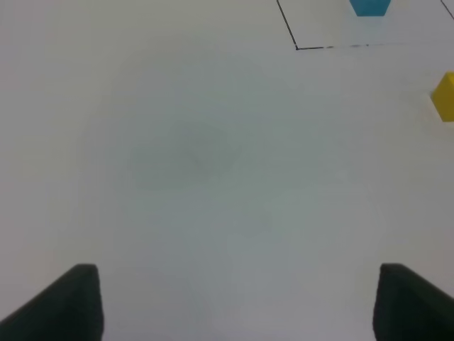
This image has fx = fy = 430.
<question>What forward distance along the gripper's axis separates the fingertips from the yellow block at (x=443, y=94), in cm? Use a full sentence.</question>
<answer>Depth-wise, along the approach, the yellow block at (x=443, y=94) lies in front of the fingers by 36.0 centimeters.</answer>
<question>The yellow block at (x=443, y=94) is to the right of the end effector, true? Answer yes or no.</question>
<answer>Yes.</answer>
